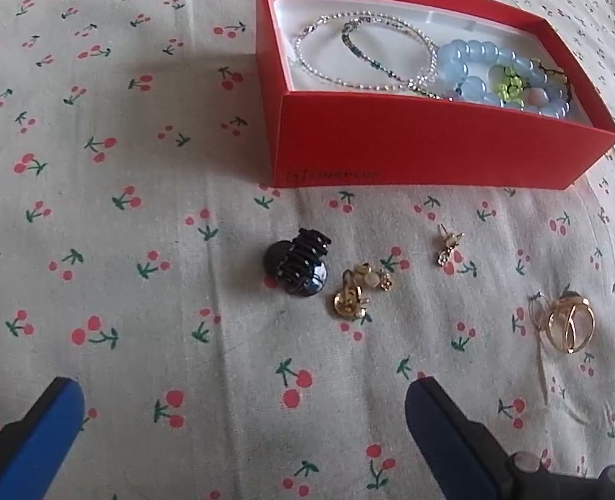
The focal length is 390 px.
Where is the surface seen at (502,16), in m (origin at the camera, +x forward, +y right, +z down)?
(0.177, 0.121, -0.137)

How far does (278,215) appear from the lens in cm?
16.0

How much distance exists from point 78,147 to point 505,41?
234 mm

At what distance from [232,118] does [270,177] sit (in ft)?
0.118

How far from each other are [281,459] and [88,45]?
227mm

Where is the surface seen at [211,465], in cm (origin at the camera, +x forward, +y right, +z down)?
(11.5, -3.1, 7.4)

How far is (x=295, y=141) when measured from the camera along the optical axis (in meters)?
0.137

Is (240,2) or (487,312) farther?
(240,2)

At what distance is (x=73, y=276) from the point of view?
5.08 inches

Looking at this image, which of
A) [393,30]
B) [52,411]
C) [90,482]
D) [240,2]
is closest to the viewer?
[52,411]

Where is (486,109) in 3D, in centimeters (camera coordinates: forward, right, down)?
(12.8, 6.9, -5.2)

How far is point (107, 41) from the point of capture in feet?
0.570

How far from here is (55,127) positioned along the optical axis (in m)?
0.150

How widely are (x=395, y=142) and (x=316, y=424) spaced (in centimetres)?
10.9

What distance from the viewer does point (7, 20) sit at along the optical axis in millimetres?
172

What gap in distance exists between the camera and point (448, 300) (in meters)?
0.159

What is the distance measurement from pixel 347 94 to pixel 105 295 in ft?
0.369

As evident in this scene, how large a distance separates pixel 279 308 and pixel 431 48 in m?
0.144

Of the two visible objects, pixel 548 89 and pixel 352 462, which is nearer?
pixel 352 462

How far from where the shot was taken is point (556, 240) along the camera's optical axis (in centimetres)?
18.0

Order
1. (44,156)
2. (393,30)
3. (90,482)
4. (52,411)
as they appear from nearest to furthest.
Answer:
(52,411) → (90,482) → (44,156) → (393,30)

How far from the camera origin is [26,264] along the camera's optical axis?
0.412 feet
